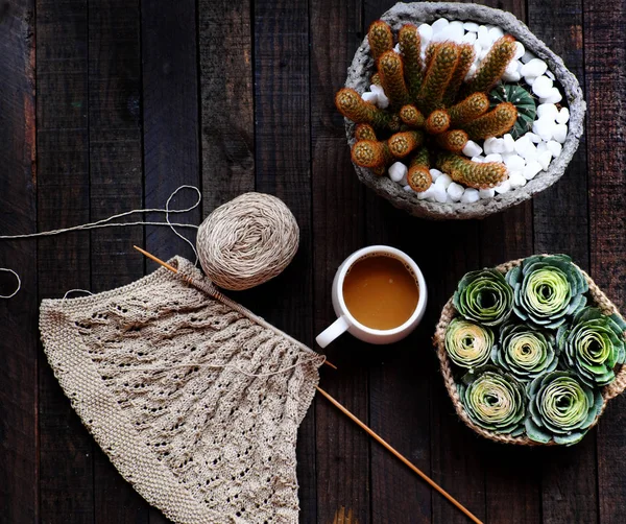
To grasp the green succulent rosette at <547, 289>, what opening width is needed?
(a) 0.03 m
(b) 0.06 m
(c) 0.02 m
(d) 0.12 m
b
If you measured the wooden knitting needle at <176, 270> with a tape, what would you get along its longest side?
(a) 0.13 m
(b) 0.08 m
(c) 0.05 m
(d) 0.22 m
d
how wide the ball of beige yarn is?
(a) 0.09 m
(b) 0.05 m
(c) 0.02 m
a
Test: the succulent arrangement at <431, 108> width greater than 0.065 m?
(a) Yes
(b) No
a
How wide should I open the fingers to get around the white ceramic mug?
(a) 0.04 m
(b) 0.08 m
b
